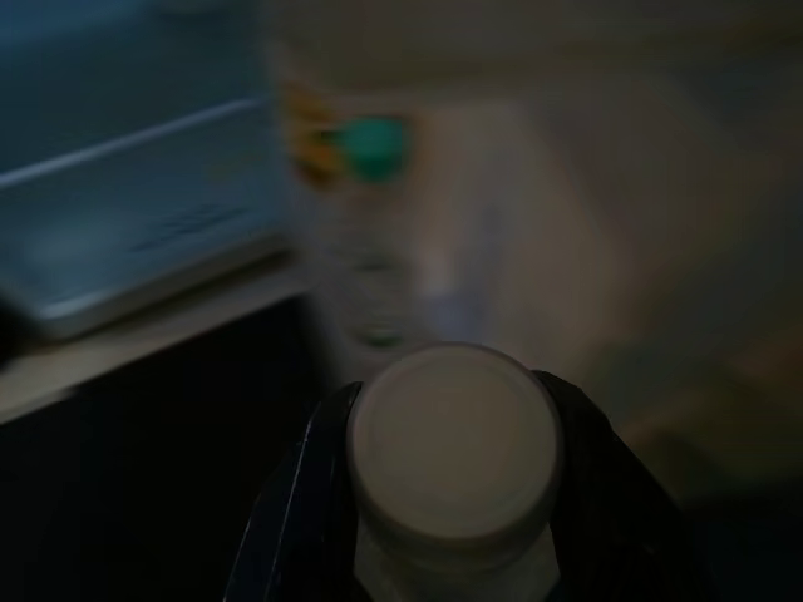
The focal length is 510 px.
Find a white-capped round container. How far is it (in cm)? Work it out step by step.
Location: (456, 444)
Endpoints: (351, 469), (558, 473)
Size in the image = √((558 - 351)² + (473 - 469)²) = 207 px
True size ≈ 3.0 cm
Depth = focal length · true size / size in the image = 510 · 3.0 / 207 = 7.4 cm
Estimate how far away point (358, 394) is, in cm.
8.7
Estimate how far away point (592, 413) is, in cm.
8.2
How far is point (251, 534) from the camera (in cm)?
6.7
